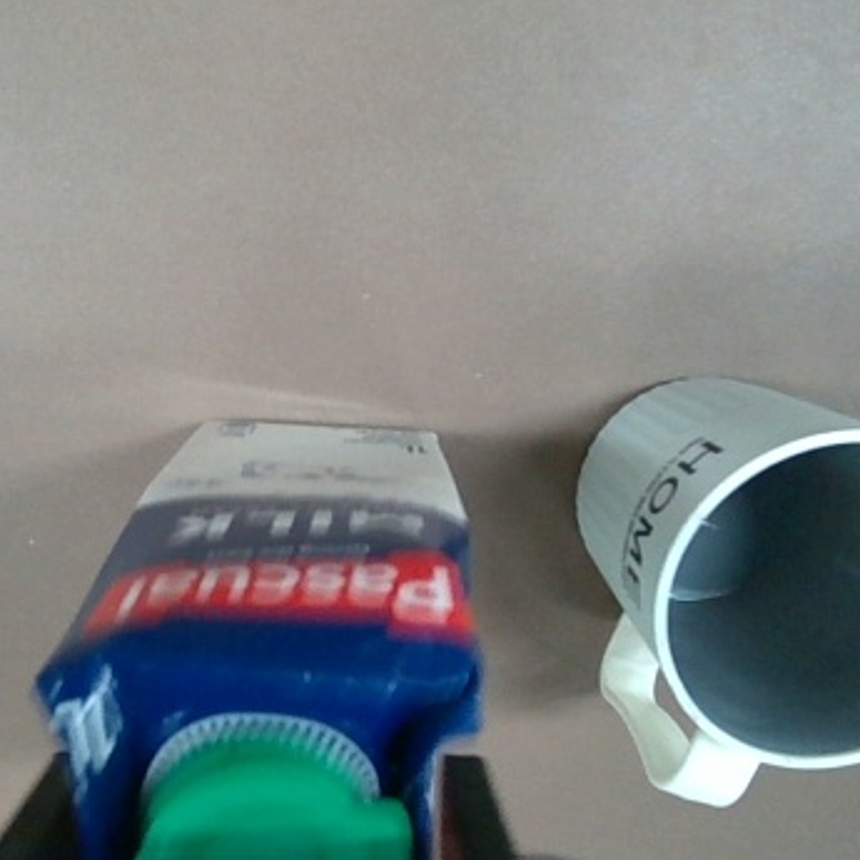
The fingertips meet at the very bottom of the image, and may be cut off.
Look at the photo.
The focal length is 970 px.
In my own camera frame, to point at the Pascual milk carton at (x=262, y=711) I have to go up.
